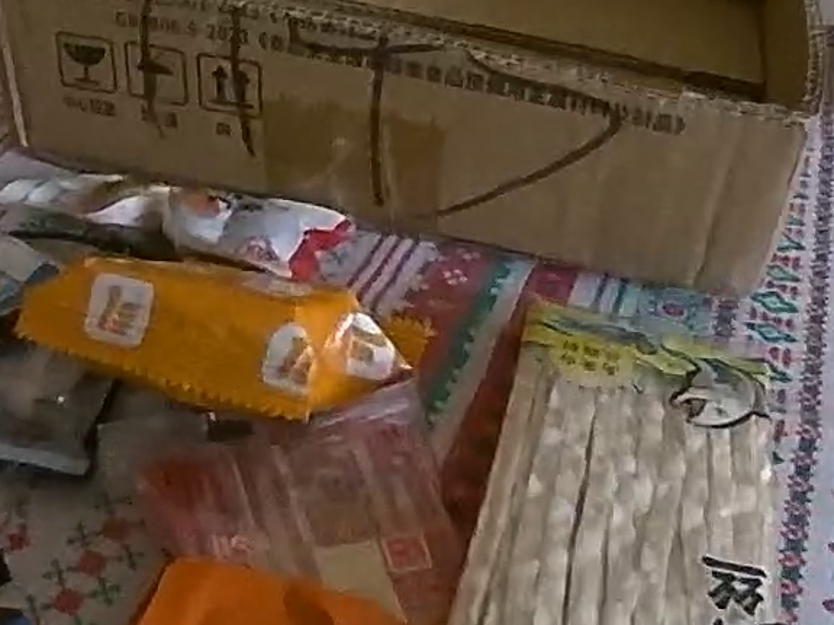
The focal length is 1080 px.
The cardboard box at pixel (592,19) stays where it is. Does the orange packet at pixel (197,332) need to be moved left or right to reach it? right
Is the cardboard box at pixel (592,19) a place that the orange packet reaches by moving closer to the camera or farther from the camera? farther
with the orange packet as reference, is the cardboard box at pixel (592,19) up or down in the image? up
